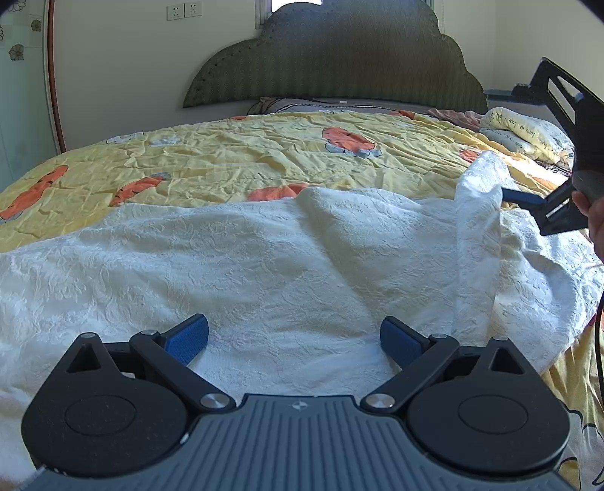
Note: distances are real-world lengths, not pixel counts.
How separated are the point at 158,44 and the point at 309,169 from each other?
1.29m

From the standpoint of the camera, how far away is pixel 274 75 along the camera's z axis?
1192 mm

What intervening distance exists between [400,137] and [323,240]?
17.12 inches

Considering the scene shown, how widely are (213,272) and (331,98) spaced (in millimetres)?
1455

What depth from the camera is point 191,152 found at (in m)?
0.41

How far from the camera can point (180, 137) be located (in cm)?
50.9

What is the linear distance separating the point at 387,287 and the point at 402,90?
1.69m

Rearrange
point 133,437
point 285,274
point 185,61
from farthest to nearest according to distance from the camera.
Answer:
point 185,61 → point 285,274 → point 133,437

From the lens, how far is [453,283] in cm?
16.6

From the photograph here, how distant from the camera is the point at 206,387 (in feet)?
0.22

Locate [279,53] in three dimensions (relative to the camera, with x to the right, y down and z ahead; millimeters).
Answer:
(-92, -982, 1131)

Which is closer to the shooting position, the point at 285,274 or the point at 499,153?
the point at 285,274

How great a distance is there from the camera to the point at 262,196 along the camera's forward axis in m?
0.28

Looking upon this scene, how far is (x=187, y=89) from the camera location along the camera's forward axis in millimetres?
1137

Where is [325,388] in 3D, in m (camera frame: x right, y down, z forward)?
(0.012, 0.059, 0.114)

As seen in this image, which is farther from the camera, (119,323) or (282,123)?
(282,123)

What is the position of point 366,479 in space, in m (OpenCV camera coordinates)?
(0.012, 0.041, 0.038)

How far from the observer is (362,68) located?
50.11 inches

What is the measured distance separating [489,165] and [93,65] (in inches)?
63.57

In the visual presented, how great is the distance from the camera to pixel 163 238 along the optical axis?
198 mm

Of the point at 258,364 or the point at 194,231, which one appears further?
the point at 194,231

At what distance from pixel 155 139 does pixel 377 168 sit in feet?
1.48

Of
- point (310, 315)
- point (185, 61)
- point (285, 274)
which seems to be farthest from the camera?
point (185, 61)
